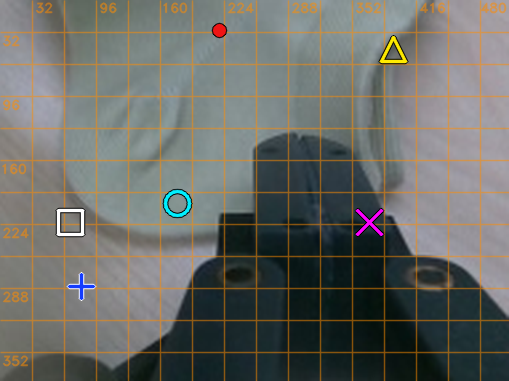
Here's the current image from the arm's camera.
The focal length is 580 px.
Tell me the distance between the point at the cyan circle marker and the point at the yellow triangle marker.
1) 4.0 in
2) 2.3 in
2
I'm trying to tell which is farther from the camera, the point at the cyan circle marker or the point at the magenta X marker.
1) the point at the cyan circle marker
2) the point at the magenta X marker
1
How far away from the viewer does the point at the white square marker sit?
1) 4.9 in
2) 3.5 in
1
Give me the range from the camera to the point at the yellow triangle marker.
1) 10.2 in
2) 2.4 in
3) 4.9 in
3
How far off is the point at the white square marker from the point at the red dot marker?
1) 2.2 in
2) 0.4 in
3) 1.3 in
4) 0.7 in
1
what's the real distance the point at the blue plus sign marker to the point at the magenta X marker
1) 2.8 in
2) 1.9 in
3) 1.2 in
1
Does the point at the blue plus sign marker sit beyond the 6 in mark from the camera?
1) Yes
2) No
2
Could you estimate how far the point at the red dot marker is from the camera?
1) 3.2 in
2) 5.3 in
2
